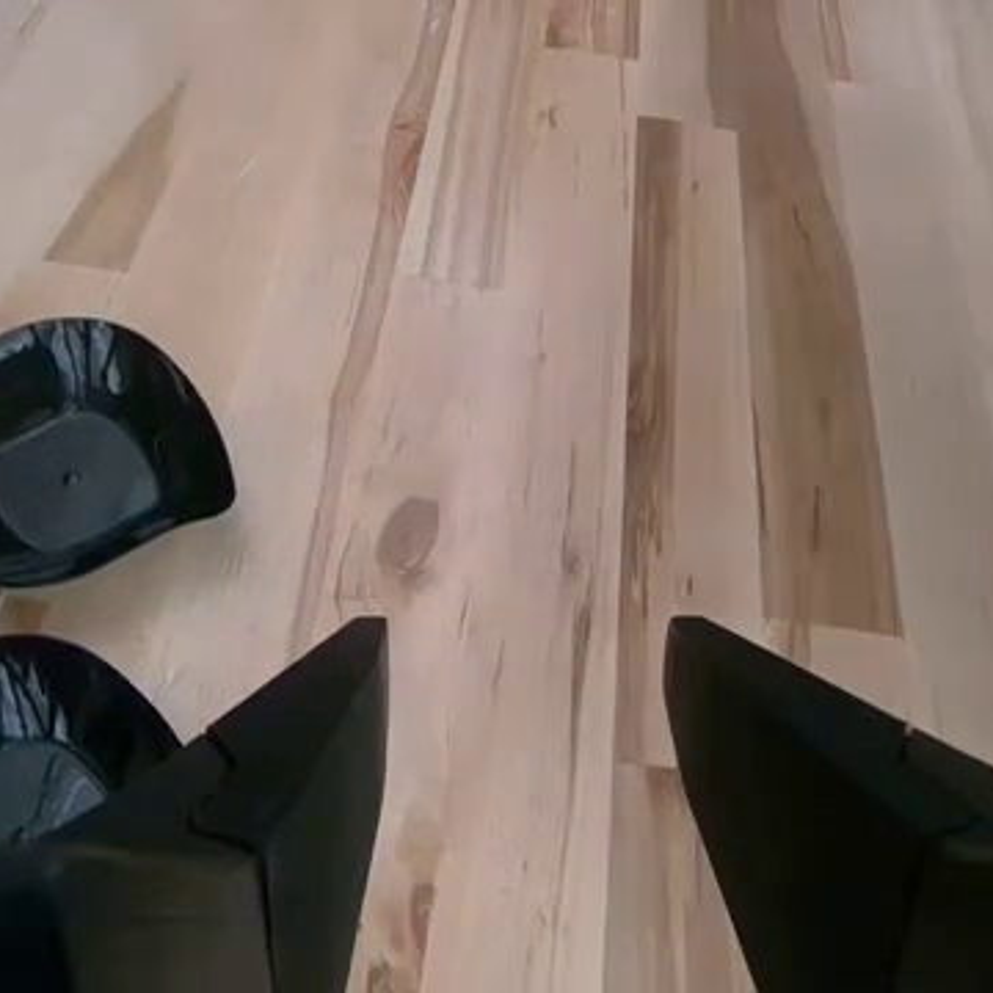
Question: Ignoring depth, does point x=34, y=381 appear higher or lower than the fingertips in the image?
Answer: In the image, point x=34, y=381 appears higher than the fingertips.

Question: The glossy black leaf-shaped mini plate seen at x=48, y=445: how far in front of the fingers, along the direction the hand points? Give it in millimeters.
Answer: About 170 mm along the axis.

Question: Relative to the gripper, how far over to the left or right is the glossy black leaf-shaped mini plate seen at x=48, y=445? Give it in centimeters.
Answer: 13.8 cm to the left, roughly.

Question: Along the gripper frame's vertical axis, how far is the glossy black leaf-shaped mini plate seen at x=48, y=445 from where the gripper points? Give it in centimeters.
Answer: Go 2.7 cm down.

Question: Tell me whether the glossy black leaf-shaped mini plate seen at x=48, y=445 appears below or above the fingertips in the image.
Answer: In the image, the glossy black leaf-shaped mini plate seen at x=48, y=445 is above the fingertips.

